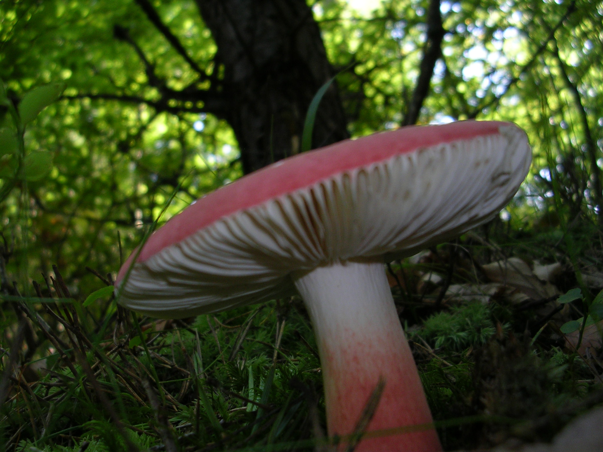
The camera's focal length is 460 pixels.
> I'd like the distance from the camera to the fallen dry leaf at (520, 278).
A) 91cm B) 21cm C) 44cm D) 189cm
B)
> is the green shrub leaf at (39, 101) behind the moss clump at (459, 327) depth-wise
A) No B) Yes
A)
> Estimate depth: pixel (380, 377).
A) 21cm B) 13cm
B)
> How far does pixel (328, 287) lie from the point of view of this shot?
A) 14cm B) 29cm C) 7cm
A)
